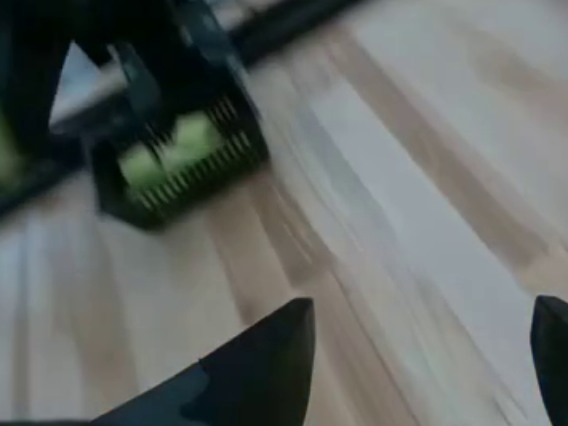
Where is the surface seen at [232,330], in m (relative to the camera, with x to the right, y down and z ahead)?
(-0.035, 0.084, 0.380)

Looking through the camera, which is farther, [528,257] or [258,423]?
[528,257]

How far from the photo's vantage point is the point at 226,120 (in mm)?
492

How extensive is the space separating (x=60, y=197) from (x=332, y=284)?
34.7 centimetres

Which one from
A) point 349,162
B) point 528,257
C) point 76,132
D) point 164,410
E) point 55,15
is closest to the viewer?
point 164,410

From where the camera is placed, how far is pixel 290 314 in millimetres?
96

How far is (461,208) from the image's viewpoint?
0.352 metres

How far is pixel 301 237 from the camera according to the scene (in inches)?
15.87

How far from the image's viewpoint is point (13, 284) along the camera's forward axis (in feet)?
1.731

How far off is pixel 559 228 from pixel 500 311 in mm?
69

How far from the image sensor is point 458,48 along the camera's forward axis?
1.492 feet

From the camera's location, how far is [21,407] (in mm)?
427

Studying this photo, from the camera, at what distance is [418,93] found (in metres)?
0.442

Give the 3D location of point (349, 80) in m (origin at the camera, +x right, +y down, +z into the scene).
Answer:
(0.064, -0.125, 0.494)

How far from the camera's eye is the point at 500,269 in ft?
1.020

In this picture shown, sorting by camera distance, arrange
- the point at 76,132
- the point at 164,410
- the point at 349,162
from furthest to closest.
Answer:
1. the point at 76,132
2. the point at 349,162
3. the point at 164,410

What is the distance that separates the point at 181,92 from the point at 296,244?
21.2cm

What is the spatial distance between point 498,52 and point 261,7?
297 millimetres

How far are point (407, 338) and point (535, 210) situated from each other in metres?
0.122

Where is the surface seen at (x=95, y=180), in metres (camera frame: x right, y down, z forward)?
(-0.158, -0.027, 0.480)

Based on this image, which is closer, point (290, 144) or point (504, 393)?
point (504, 393)

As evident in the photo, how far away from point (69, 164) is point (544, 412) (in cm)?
51.7
